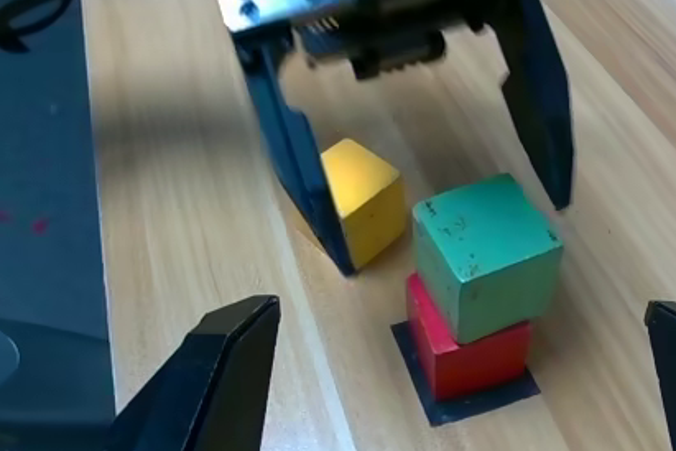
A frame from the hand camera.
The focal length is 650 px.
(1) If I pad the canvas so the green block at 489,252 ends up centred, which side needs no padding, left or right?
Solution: Left.
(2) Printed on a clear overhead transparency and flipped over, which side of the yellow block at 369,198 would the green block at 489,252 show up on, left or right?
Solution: Left.
